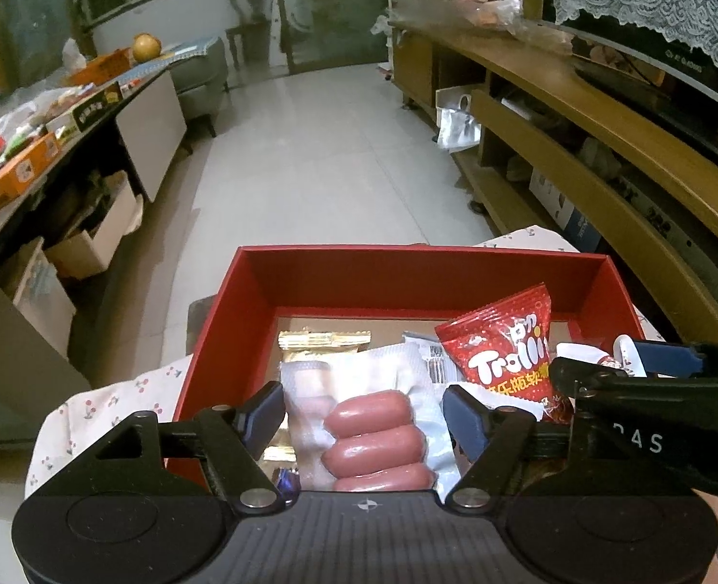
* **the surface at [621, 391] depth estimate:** 8.5 cm
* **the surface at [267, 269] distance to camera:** 26.6 cm
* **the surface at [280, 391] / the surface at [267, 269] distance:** 14.8 cm
